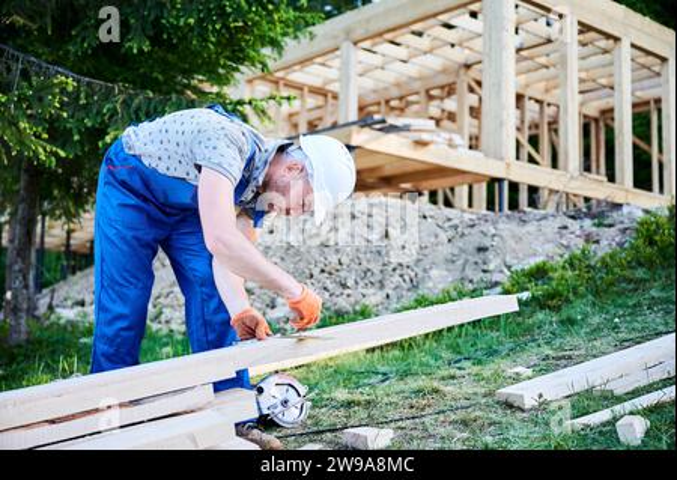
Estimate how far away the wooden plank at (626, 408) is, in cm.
238.5
